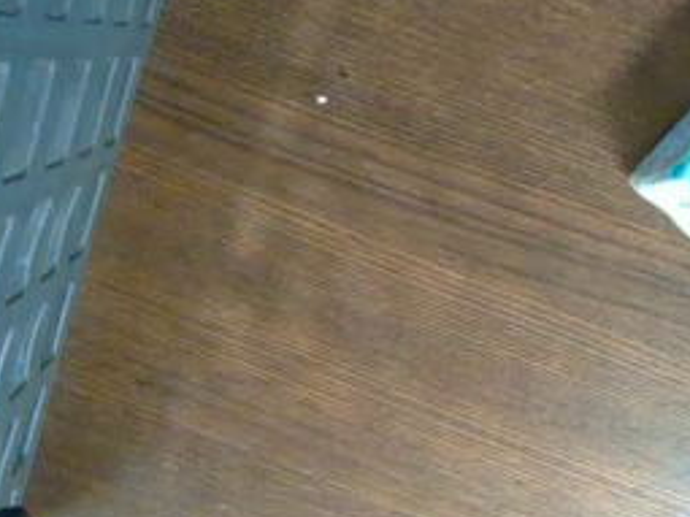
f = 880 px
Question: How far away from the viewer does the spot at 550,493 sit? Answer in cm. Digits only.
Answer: 32.9

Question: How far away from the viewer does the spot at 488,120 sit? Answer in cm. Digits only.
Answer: 30.5

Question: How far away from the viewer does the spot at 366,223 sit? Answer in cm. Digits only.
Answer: 32.0

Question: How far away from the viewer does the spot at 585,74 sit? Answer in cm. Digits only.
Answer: 29.7

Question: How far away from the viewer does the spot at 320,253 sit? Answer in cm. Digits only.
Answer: 32.5

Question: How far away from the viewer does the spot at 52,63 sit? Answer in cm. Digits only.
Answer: 21.4

